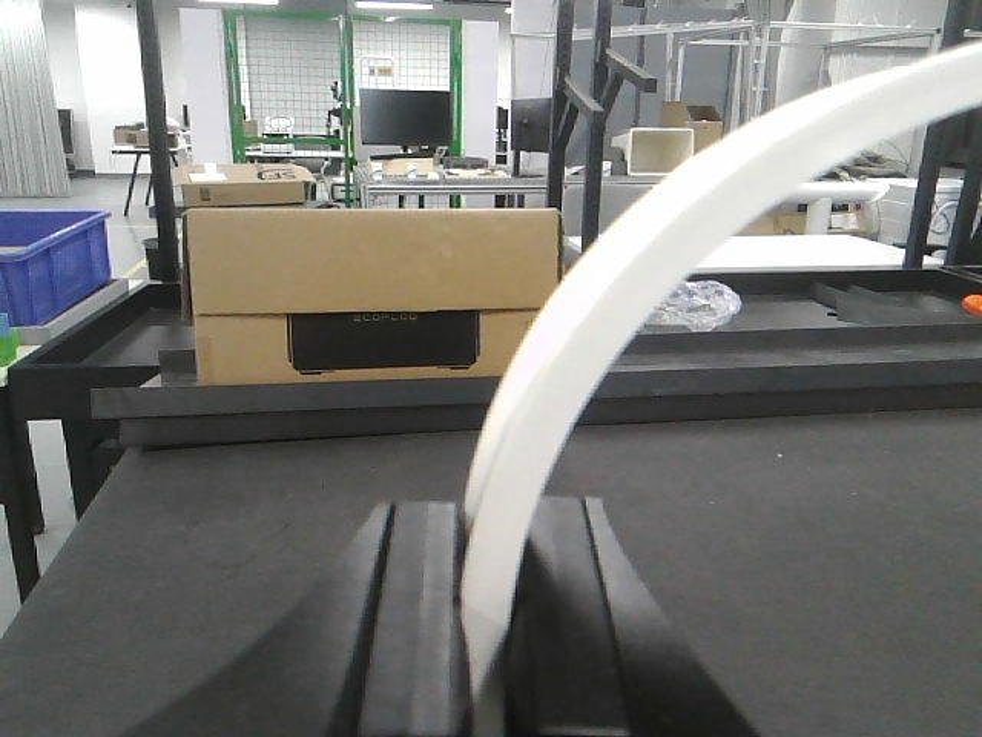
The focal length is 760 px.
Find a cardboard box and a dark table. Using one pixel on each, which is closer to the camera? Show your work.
Cardboard box: pixel (370, 294), depth ~ 93.7 cm
Dark table: pixel (798, 538), depth ~ 76.5 cm
Compare the depths: 76.5 < 93.7
Closer: dark table
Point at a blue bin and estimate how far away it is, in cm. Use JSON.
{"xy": [46, 261], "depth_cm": 142.2}
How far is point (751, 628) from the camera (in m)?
0.634
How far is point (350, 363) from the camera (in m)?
0.955
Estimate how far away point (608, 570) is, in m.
0.089
